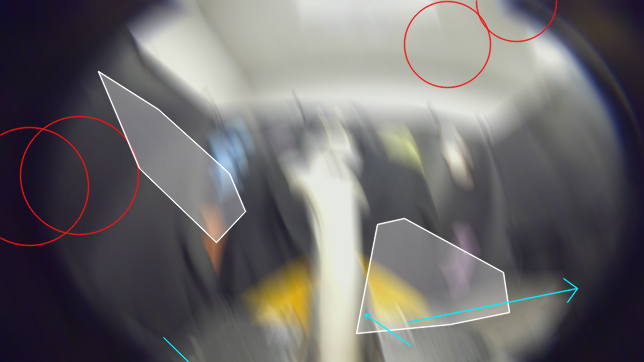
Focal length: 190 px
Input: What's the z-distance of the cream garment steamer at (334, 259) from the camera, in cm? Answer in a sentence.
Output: In this image, the depth of the cream garment steamer at (334, 259) is roughly 10.6 centimeters.
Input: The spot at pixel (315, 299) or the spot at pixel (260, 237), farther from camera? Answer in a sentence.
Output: Between the spot at pixel (315, 299) and the spot at pixel (260, 237), the one lying at greater depth is the spot at pixel (260, 237).
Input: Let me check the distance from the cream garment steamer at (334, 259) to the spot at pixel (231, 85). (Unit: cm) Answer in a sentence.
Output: The cream garment steamer at (334, 259) and the spot at pixel (231, 85) sit about 186.6 centimeters from each other.
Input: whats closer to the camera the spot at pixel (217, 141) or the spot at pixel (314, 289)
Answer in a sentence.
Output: Of the spot at pixel (217, 141) and the spot at pixel (314, 289), the lower depth value goes to the spot at pixel (314, 289).
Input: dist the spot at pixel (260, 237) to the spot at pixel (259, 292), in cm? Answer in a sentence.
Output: In the real scene, the spot at pixel (260, 237) and the spot at pixel (259, 292) are separated by 10.7 centimeters, point to point.
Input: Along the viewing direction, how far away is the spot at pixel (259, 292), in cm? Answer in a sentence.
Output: The spot at pixel (259, 292) appears at a camera distance of 23.9 centimeters.
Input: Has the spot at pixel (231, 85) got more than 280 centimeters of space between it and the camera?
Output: no
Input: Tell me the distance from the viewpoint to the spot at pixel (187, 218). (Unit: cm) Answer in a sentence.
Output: The spot at pixel (187, 218) is at a depth of 55.1 centimeters.
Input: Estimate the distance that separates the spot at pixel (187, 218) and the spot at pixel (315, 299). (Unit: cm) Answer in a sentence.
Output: From the spot at pixel (187, 218) to the spot at pixel (315, 299) it is 67.9 centimeters.
